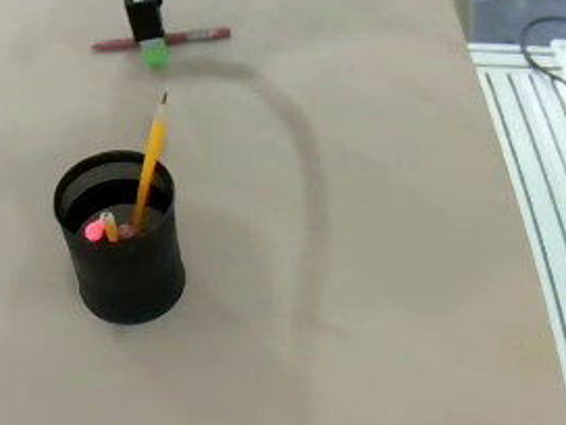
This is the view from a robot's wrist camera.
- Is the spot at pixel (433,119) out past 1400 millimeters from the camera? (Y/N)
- N
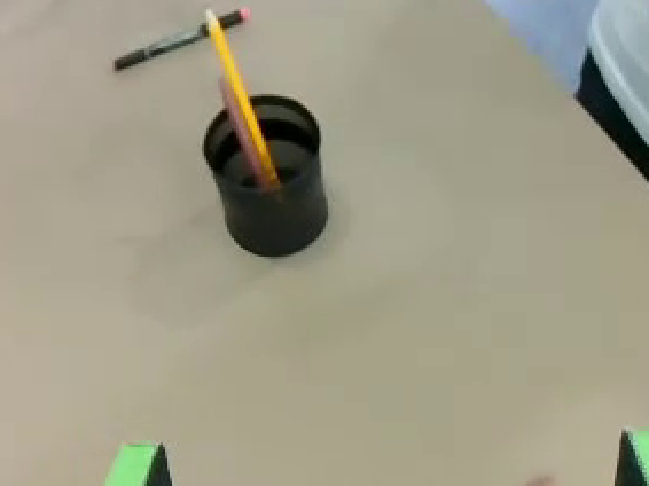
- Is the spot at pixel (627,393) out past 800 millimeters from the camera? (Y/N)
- N
